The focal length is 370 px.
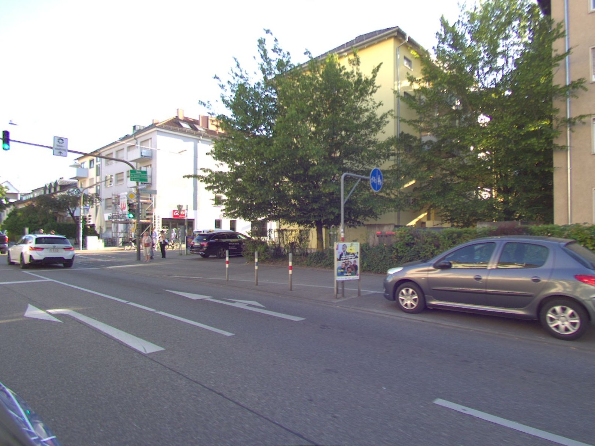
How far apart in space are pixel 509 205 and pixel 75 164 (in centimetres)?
5690

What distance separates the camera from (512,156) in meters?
15.3

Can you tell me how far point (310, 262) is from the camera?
14448 mm

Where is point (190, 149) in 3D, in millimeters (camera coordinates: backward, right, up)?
(-42453, -12013, 8085)

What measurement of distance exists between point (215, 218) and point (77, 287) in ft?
114

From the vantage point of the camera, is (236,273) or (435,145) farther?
(435,145)

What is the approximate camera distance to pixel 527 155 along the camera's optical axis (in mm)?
15019

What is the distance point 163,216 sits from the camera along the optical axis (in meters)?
40.0

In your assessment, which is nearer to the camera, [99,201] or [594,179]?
[594,179]

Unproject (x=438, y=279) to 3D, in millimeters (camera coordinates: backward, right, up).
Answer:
(-6383, 2470, -956)

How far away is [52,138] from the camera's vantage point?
17.7m

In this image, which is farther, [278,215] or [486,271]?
[278,215]

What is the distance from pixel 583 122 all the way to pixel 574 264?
12.6m

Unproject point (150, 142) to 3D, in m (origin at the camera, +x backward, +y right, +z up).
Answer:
(-41.15, -16.04, 8.57)

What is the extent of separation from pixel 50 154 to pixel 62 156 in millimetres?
541

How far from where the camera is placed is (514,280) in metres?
5.53

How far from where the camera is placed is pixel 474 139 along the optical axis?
15.7 metres

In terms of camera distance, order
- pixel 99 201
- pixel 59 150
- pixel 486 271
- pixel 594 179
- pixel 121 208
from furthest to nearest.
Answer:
pixel 99 201 → pixel 121 208 → pixel 59 150 → pixel 594 179 → pixel 486 271

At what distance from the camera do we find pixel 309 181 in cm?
1620

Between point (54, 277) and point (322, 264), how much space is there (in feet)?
30.6

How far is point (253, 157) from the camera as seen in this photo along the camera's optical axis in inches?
559

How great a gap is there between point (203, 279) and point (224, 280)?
790 mm

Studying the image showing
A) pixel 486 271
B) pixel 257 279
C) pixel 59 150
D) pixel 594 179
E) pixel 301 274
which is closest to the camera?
pixel 486 271
